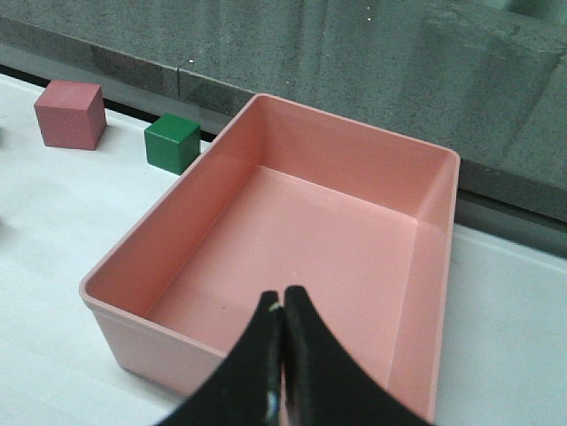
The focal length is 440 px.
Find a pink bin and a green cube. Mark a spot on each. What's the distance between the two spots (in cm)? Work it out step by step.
Pink bin: at (331, 204), depth ≈ 52.8 cm
Green cube: at (172, 138), depth ≈ 51.0 cm
Gap across the image ≈ 20.4 cm
Depth gap = 52.8 − 51.0 = 1.8 cm
Distance = √(gap across the image² + depth gap²) = √(20.4² + 1.8²) = 20.5 cm
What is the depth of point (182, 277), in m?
0.418
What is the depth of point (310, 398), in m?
0.067
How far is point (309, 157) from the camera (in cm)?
53.0
